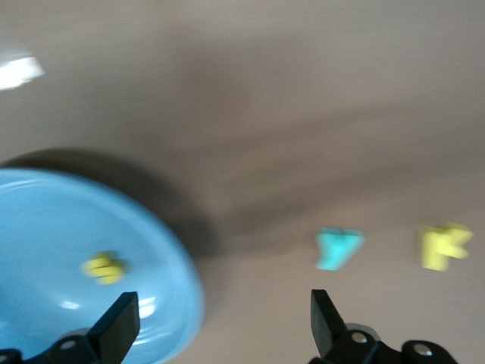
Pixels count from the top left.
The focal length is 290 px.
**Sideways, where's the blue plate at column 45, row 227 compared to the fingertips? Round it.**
Left 0.13 m

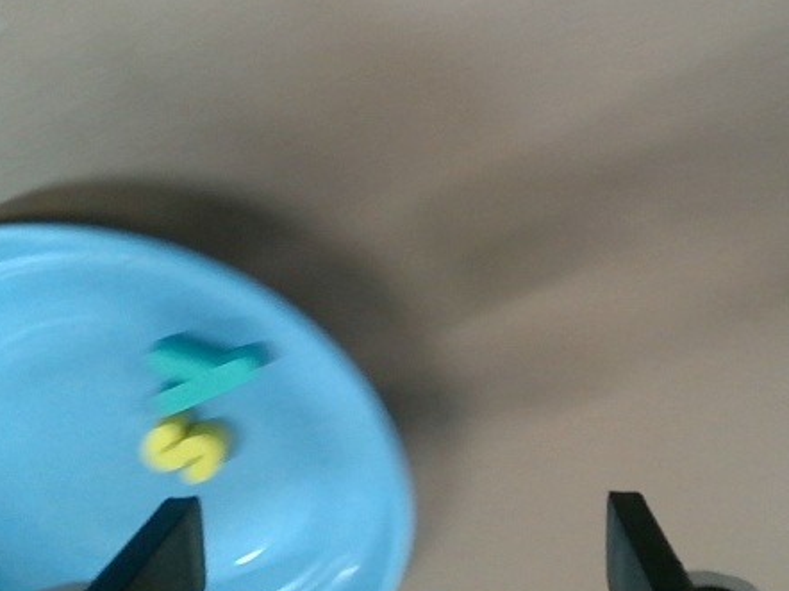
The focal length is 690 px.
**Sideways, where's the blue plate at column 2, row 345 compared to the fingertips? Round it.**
Left 0.13 m

